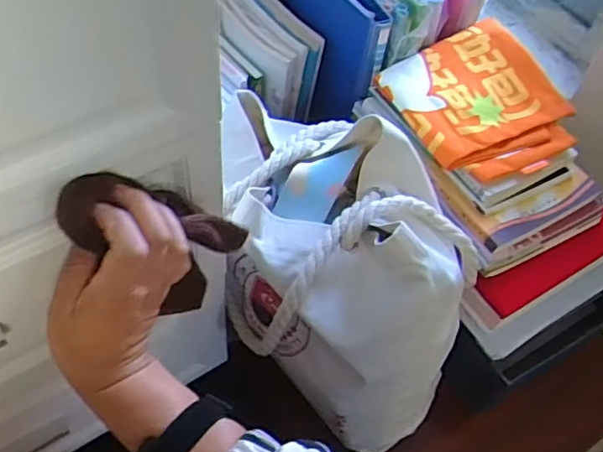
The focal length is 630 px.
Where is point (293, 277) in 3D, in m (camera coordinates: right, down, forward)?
(-0.007, 0.048, 0.584)

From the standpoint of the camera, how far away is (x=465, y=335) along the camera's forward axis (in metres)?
0.710

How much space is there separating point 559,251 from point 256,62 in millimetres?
427

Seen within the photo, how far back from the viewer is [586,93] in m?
1.121

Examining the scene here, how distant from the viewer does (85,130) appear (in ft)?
1.213

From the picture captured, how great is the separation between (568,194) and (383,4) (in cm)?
30.9

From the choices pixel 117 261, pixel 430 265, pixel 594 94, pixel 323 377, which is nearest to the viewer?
pixel 117 261

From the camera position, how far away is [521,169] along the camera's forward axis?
702 mm

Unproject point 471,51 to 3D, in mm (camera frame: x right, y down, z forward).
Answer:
(208, -213, 773)

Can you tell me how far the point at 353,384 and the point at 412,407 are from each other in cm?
12.9

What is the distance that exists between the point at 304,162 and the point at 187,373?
0.927 ft

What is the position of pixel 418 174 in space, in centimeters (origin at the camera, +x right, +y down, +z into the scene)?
(11.9, -5.2, 64.5)

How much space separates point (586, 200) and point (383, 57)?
11.64 inches

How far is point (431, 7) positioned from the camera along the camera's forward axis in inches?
28.34

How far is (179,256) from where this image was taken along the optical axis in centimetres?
41.5

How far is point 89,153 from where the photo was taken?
382 millimetres

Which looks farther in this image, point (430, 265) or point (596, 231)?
point (596, 231)

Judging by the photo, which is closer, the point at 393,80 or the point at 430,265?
the point at 430,265

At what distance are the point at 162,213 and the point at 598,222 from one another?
56.7 cm

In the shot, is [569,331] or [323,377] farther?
[569,331]

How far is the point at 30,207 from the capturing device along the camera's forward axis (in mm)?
388

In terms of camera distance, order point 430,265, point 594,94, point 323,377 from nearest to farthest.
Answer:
point 430,265 → point 323,377 → point 594,94

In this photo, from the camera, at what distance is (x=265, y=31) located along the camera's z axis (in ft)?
2.514
